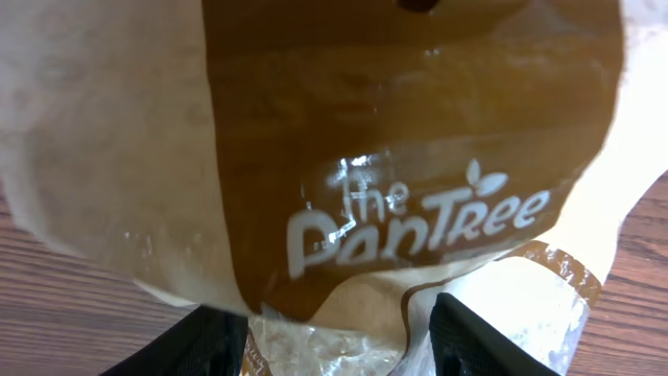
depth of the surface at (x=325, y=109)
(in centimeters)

7.8 centimeters

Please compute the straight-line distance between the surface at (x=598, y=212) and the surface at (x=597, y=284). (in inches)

1.3 inches

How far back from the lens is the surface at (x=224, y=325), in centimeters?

8.4 centimeters

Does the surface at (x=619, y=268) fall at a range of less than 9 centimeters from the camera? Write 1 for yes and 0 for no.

0

